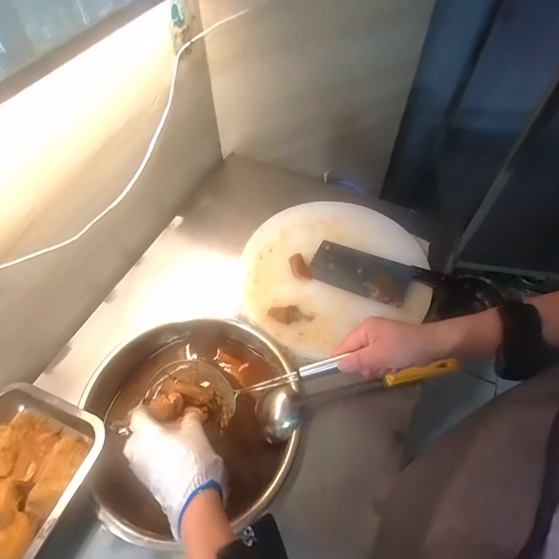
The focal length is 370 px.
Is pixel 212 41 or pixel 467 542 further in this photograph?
pixel 212 41

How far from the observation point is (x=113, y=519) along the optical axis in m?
0.50

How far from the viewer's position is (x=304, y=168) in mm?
1236

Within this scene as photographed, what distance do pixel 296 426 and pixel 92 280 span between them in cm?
46.8

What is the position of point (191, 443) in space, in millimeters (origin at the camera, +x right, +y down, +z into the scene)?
(-103, 191, 430)

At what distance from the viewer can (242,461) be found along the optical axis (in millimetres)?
607

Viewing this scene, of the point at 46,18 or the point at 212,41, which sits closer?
the point at 212,41

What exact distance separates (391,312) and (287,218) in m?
0.29

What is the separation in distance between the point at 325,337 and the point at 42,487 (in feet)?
1.49

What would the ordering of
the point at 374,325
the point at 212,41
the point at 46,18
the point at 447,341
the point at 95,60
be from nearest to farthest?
the point at 447,341, the point at 374,325, the point at 95,60, the point at 212,41, the point at 46,18

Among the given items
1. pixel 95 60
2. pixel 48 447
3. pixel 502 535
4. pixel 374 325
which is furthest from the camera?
pixel 95 60

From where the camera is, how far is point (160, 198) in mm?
799

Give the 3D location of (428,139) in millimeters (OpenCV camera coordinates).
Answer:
(536, -503, 1322)

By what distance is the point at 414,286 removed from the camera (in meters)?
0.69

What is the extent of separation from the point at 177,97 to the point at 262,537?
765 millimetres

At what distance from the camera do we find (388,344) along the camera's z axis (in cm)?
44.9

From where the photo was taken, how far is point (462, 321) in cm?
43.4

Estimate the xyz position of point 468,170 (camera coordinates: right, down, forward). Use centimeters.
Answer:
(72.1, -41.5, 140.8)

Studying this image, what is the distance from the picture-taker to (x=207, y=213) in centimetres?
86.2

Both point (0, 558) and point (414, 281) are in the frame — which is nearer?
point (0, 558)

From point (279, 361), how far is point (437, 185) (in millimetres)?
1139

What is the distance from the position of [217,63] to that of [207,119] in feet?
0.55

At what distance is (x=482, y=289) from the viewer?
4.594 ft
